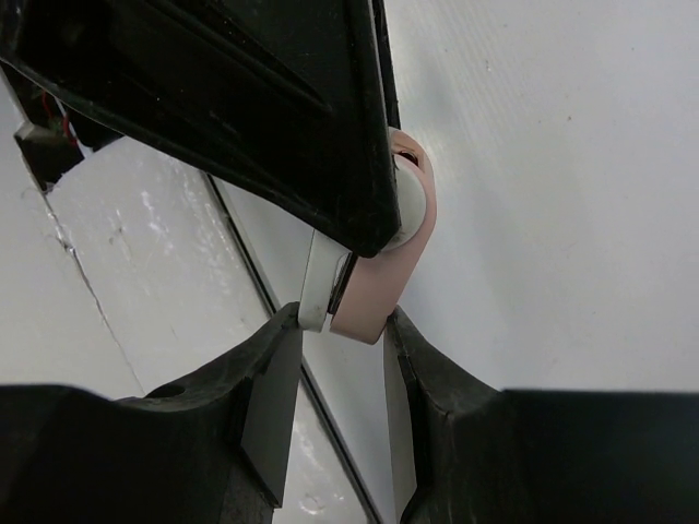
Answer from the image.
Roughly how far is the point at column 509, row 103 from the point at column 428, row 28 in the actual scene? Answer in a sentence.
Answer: The vector from the point at column 509, row 103 to the point at column 428, row 28 has a length of 87 millimeters.
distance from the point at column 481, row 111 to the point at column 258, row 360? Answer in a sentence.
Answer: The distance of the point at column 481, row 111 from the point at column 258, row 360 is about 307 millimeters.
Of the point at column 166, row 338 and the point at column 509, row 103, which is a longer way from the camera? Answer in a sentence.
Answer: Comparing how far the point at column 166, row 338 and the point at column 509, row 103 are from the camera, the farther is the point at column 166, row 338.
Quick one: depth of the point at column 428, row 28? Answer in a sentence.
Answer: Along the camera's viewing axis, the point at column 428, row 28 is 336 millimeters out.
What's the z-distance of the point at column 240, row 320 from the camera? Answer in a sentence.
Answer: The camera's distance to the point at column 240, row 320 comes out to 379 millimeters.
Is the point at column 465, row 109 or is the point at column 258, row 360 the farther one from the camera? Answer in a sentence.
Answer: Comparing the point at column 258, row 360 and the point at column 465, row 109, the more distant object is the point at column 465, row 109.
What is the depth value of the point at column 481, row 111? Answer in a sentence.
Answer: Looking through the camera, the point at column 481, row 111 is about 339 millimeters away.
